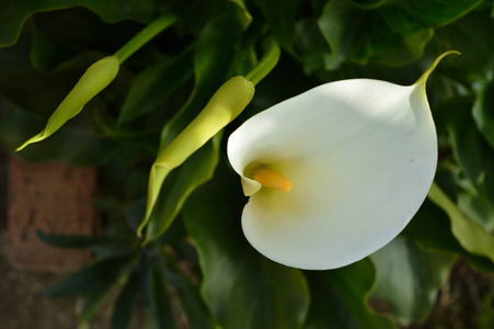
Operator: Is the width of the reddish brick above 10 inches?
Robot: No
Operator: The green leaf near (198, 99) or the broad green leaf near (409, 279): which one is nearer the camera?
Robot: The green leaf
